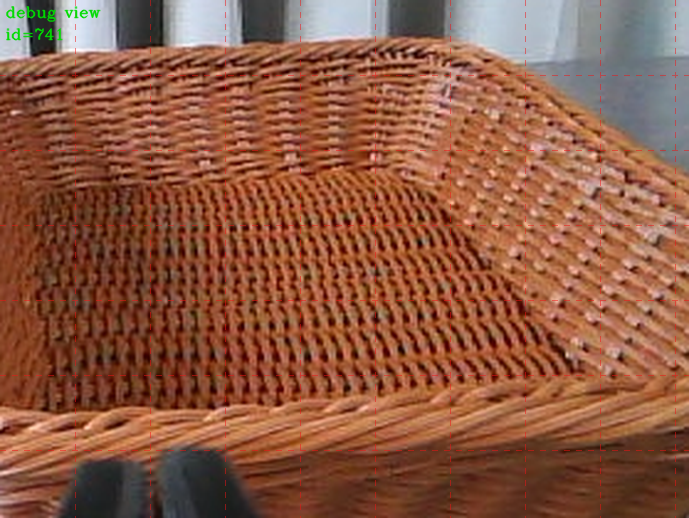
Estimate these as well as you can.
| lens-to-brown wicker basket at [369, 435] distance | 24 cm |
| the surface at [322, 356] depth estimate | 39 cm |
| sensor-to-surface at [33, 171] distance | 52 cm |
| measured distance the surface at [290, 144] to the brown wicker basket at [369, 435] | 32 cm |
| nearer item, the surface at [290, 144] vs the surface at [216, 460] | The surface at [216, 460] |
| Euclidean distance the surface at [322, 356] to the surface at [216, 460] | 29 cm |
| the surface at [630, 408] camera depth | 26 cm |
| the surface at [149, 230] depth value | 48 cm |
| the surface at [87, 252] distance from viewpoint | 46 cm |
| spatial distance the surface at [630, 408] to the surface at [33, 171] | 33 cm |
